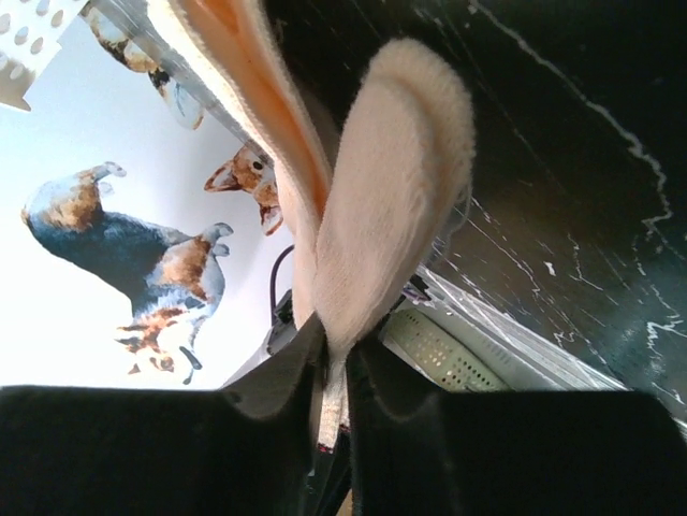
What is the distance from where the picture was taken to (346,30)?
9.1 centimetres

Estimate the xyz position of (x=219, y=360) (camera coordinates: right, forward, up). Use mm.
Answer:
(-239, 805, -187)

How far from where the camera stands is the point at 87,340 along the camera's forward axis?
2.342 feet

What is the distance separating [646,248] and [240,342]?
0.79 metres

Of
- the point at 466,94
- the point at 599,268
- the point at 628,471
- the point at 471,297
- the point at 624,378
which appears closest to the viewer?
the point at 628,471

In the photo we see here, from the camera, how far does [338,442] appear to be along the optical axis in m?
0.20

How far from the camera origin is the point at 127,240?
692 millimetres

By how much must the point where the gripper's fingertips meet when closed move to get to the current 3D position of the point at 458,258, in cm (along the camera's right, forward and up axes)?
(5.8, 5.4, 2.2)

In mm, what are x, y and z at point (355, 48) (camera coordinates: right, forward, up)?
(3, 95, 48)

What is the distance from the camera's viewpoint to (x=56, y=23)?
0.19 metres

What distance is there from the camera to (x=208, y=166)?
0.70m

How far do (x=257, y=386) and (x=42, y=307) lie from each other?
0.76 meters

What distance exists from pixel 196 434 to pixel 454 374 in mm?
776

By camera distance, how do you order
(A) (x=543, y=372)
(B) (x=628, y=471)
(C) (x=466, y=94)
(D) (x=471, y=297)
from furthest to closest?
(A) (x=543, y=372) > (D) (x=471, y=297) > (C) (x=466, y=94) > (B) (x=628, y=471)

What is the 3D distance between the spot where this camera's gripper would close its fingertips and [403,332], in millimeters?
757

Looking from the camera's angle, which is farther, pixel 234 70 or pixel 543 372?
pixel 543 372

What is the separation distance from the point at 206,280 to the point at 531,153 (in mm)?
735

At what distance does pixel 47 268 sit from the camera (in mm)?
663

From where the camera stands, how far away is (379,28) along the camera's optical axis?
0.263ft

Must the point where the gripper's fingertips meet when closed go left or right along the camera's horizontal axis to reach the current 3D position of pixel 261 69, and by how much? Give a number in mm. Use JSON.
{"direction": "left", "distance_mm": 19}

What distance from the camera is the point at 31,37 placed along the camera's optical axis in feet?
0.58

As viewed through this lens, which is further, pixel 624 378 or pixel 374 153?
pixel 624 378

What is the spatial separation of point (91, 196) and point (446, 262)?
62.5 centimetres

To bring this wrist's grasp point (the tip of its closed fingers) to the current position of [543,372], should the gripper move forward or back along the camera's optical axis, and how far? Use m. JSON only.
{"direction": "forward", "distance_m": 0.155}

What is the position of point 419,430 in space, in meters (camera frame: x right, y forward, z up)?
(0.007, 0.042, -0.017)

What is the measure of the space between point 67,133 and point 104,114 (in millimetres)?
61

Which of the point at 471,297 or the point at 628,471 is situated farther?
the point at 471,297
